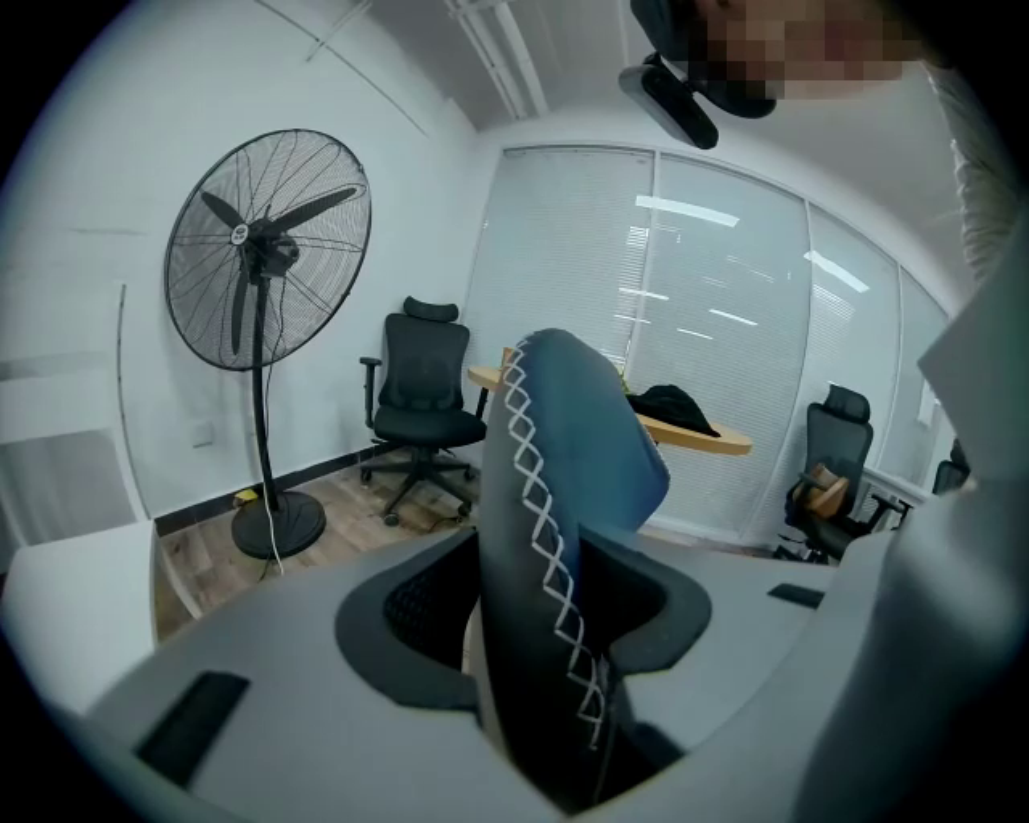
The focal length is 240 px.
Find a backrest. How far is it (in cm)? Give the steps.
Location: (423, 349)
Opposite edges: (388, 360), (462, 366)
Size in pixels = √((462 - 388)² + (366 - 360)²) = 74 px
Physical size ≈ 42.6 cm
Depth = focal length × physical size / size in pixels = 240 × 42.6 / 74 = 138.2 cm
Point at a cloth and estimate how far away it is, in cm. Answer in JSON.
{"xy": [666, 404], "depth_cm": 50.2}
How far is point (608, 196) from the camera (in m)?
1.128
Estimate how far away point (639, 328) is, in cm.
120.1
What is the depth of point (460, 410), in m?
1.375
